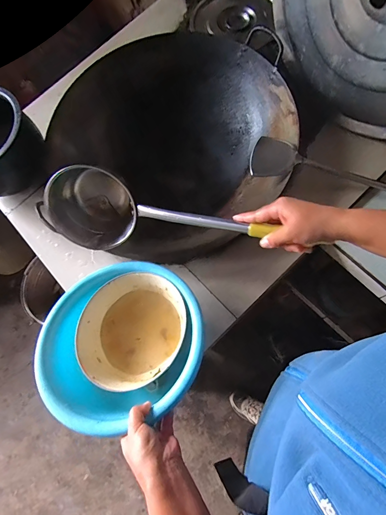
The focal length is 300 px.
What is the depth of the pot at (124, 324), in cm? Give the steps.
Edges: (130, 272), (130, 391)
True span: about 22.3 cm
Span in pixels = 391 - 272 = 119 px
Distance = focal length * true span / span in pixels = 300 * 22.3 / 119 = 56.2 cm
